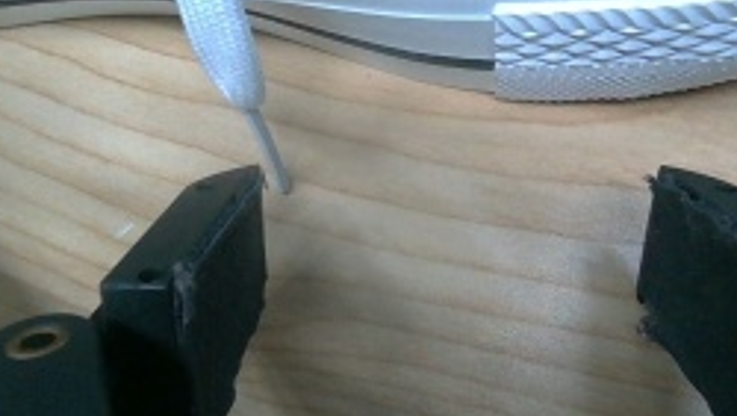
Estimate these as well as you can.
Input: For this image, determine the depth of the surface at (532, 116). Use metres. A rough figure will do.
Output: 0.12m.
Input: For this image, determine the depth of the surface at (160, 89). Use metres. A rough figure will do.
Output: 0.13m.
Input: For this image, determine the depth of the surface at (526, 154). Use metres. A rough figure will do.
Output: 0.12m.
Input: For this image, determine the depth of the surface at (650, 81). Use metres. A rough figure will do.
Output: 0.11m.
Input: For this image, determine the depth of the surface at (145, 202). Use metres. A rough figure will do.
Output: 0.12m.
Input: For this image, determine the depth of the surface at (493, 208). Use metres. A rough figure will do.
Output: 0.11m.
Input: 0.07m: is the surface at (602, 255) farther than that from the camera? Reply YES or NO.
Output: YES.
